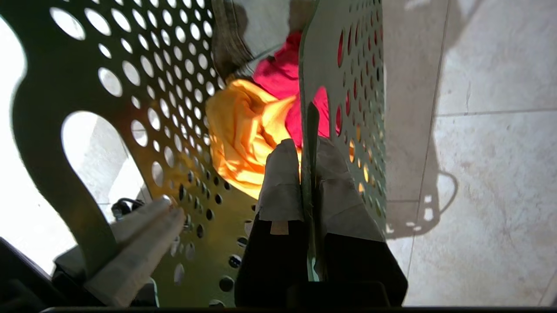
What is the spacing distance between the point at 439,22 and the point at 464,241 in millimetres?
508

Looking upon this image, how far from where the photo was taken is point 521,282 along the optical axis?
0.701 meters

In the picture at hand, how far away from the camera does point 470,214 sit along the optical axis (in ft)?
2.082

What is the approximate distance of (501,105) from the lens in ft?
1.724

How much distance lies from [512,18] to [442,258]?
1.788 ft

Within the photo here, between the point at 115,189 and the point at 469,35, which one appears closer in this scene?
the point at 469,35

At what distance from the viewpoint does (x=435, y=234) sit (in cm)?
67.0

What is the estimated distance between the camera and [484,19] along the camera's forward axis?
47.9 centimetres

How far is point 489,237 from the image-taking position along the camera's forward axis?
2.152 feet

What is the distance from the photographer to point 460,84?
52.3 centimetres

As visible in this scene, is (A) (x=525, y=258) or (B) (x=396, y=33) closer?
(B) (x=396, y=33)

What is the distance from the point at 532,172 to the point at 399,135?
288 millimetres

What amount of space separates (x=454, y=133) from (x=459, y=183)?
12.2 cm

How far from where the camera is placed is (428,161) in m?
0.593

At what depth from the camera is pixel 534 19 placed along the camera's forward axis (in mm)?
472

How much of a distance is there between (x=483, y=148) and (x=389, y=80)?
24.4cm

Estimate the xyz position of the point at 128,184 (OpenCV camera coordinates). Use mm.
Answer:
(-397, 74, 720)

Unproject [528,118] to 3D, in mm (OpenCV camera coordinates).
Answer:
(473, -72, 529)

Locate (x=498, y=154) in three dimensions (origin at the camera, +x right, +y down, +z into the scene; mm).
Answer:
(445, -1, 567)

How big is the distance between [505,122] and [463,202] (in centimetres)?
19.1
